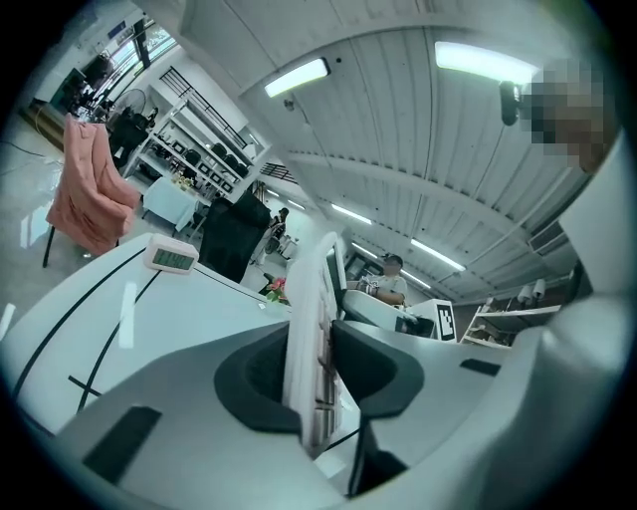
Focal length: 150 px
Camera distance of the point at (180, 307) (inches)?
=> Close to 10.1 in.
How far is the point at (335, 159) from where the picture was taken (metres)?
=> 2.702 m from the camera.
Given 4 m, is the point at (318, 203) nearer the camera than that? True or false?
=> false
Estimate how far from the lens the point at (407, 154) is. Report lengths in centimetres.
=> Looks like 168.0 cm.
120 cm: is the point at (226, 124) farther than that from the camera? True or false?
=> true
